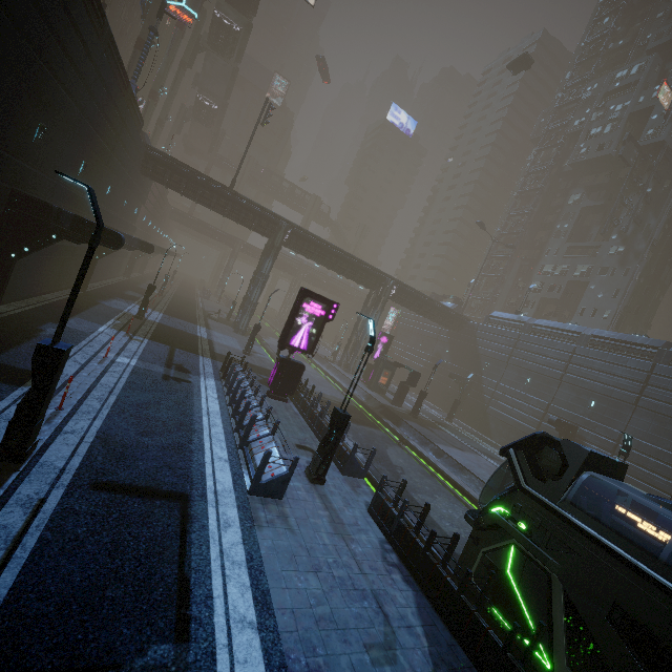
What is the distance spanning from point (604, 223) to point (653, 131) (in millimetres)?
11727

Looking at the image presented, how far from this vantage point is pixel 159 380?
45.4ft

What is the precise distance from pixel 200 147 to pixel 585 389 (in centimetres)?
7664

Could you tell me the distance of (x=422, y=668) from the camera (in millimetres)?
6078

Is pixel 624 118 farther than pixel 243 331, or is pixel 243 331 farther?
pixel 624 118

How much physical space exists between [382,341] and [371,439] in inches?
645

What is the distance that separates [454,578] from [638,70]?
71656 mm

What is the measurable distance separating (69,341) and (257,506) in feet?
36.9

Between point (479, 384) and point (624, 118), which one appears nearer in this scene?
point (479, 384)

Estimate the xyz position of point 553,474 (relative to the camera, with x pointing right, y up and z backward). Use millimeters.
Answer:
(5289, -3352, -8156)

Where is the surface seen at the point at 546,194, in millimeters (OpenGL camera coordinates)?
(35362, 23721, -56438)

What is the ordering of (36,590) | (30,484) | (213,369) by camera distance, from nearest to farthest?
(36,590), (30,484), (213,369)

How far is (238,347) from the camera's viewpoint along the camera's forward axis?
1085 inches

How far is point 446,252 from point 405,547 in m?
75.2

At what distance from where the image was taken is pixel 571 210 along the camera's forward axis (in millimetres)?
52906

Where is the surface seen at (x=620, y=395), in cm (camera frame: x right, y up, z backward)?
(2322, -485, -2747)

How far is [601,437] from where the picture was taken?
27594 mm

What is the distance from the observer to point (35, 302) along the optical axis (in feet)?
55.4

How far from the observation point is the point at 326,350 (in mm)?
55156

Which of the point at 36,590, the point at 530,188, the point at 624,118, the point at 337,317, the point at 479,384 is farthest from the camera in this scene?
the point at 337,317

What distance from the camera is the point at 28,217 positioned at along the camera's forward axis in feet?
40.3

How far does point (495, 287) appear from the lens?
57125mm

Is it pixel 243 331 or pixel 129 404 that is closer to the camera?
pixel 129 404
